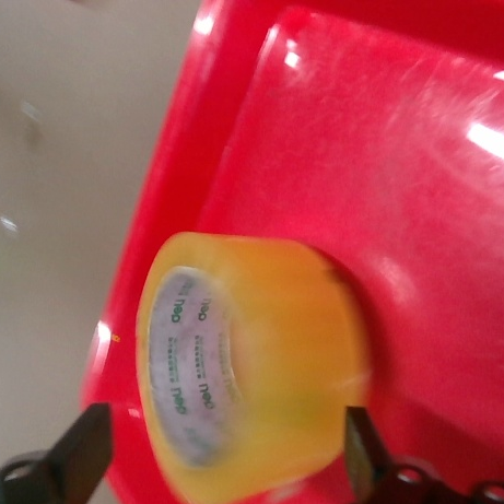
how far left or right do the fingers have to go to be in line with the tape 0.8 cm right.
So how far away from us is the tape in this picture? About 14.2 cm.
Should the gripper go up or down in the onboard camera view so it's aimed squarely at the tape? Up.
